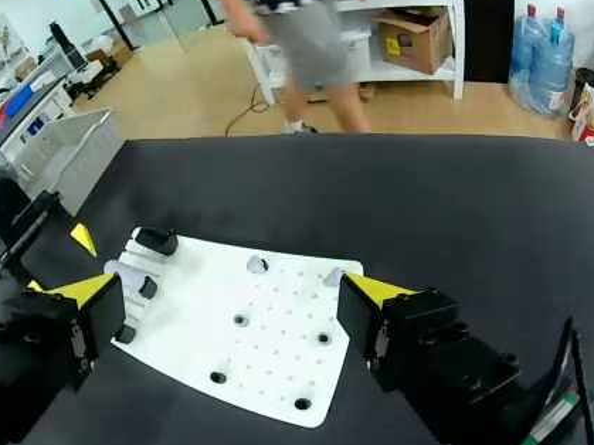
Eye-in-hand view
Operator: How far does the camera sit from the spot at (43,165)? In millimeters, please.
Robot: I'd say 570 millimeters.
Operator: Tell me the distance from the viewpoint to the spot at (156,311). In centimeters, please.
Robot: The camera is 29.7 centimeters from the spot at (156,311).
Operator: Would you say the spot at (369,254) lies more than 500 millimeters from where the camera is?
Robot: Nope.
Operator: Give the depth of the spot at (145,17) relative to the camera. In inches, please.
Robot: The camera is 115.2 inches from the spot at (145,17).
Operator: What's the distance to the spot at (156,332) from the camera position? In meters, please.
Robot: Around 0.284 meters.
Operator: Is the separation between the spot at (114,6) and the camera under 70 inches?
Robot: Nope.
